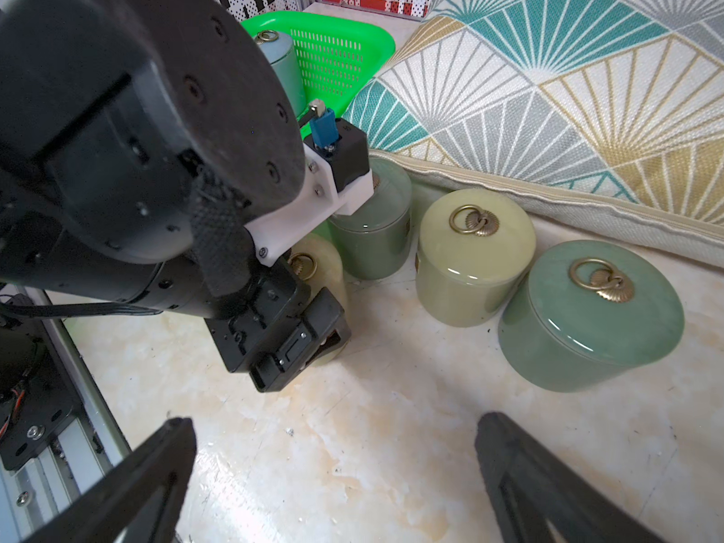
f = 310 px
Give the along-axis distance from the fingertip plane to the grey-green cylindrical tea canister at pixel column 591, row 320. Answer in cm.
Still 8.6 centimetres.
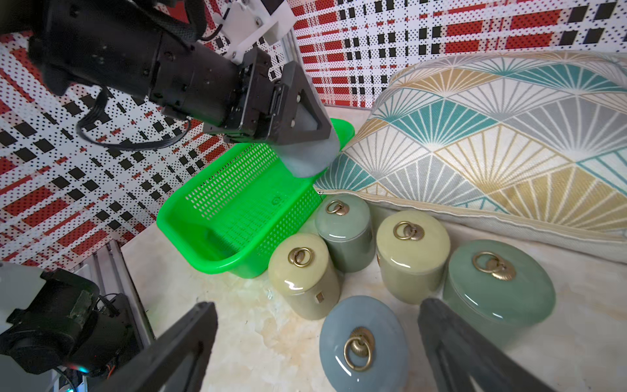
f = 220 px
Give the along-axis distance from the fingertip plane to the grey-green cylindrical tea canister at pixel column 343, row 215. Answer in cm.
Still 19.4 centimetres.
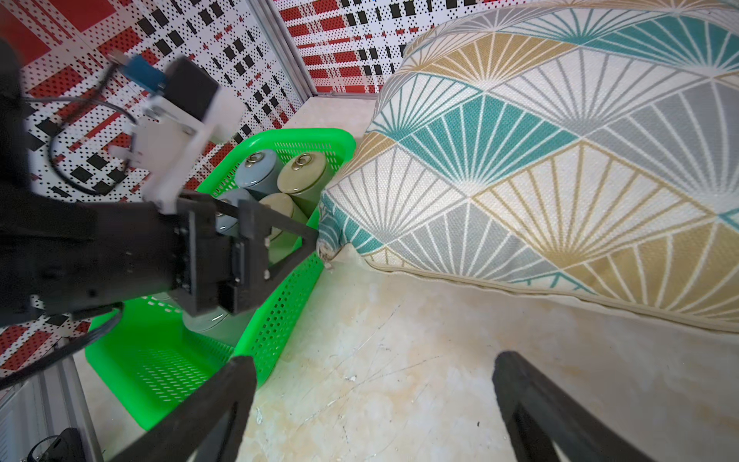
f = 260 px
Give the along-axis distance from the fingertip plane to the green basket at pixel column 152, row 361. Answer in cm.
Still 14.4 centimetres.
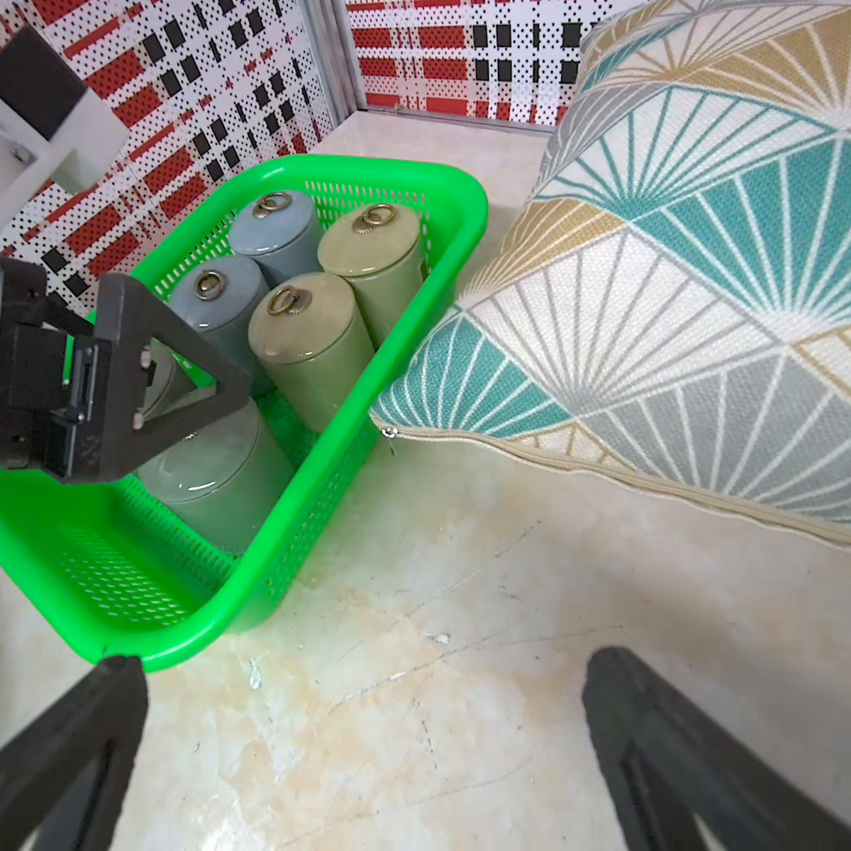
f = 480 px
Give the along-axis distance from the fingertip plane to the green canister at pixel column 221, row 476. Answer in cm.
Still 16.8 centimetres.
